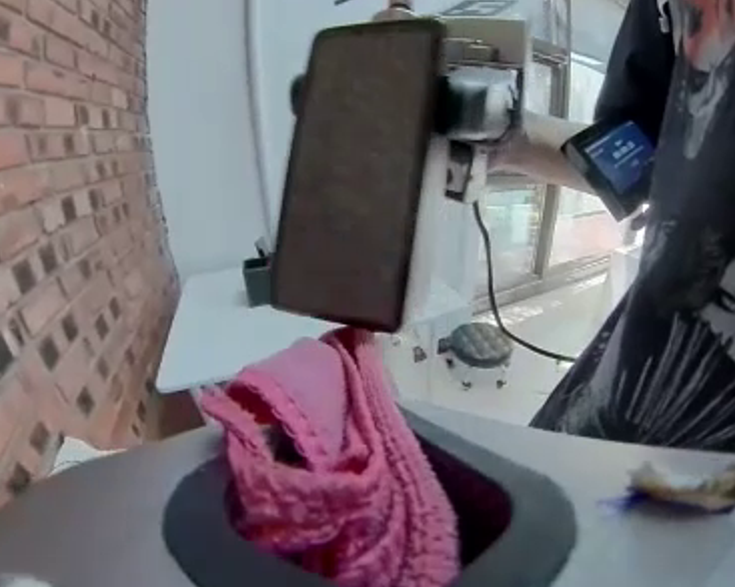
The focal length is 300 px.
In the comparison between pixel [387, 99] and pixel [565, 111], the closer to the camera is pixel [387, 99].
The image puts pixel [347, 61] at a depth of 9.8 cm.
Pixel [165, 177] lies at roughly 93.4 cm from the camera.
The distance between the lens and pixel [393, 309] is 10.6 cm.
